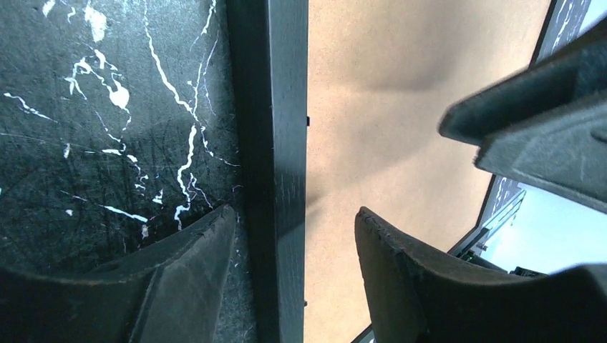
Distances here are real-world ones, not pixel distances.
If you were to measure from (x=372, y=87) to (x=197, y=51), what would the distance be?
8.8cm

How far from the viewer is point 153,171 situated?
11.9 cm

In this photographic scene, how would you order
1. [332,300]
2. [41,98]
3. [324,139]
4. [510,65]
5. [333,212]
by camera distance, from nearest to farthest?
[41,98], [324,139], [333,212], [332,300], [510,65]

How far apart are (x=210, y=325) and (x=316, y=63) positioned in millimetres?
111

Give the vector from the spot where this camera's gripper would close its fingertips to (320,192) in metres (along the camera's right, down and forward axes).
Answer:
(0.014, -0.008, 0.016)

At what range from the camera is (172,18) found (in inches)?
4.08

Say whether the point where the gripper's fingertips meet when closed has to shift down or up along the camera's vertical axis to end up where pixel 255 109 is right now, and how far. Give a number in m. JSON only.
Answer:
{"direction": "up", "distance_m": 0.043}

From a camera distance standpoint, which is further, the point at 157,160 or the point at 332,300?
the point at 332,300

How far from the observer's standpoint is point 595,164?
104 millimetres

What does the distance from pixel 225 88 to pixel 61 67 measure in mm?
54

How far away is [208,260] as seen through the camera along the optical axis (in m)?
0.11

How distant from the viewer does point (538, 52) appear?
31.7cm

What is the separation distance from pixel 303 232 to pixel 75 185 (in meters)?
0.10

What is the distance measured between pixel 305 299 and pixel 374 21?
16.0cm

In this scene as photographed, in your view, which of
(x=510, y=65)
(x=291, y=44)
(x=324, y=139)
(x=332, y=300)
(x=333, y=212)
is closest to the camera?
(x=291, y=44)

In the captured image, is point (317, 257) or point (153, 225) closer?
point (153, 225)

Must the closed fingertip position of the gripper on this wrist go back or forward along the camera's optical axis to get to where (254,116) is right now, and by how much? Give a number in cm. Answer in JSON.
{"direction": "back", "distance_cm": 2.6}

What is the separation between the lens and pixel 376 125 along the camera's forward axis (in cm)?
17.6

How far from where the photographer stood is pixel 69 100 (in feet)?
0.31

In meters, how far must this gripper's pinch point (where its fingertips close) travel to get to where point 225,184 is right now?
0.03

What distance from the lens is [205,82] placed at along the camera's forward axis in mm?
120

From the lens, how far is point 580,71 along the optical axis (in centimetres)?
12.4

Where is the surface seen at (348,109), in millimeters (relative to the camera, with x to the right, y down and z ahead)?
(25, -32, 153)

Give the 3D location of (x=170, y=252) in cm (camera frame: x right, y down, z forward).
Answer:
(-3.6, 2.2, 8.7)

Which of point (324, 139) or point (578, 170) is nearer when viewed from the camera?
point (578, 170)

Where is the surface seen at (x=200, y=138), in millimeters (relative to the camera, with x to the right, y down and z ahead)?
(-40, -15, 127)
